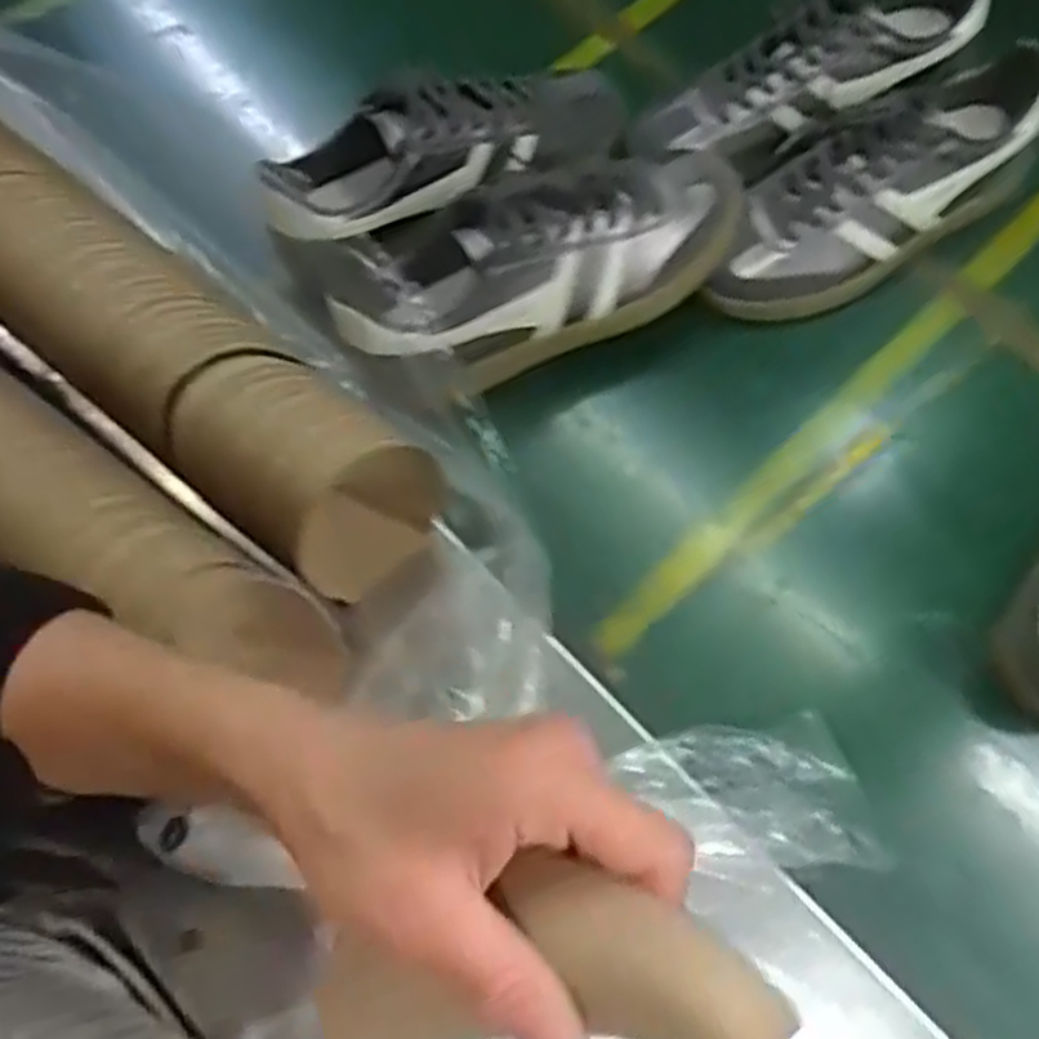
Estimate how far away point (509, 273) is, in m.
0.551
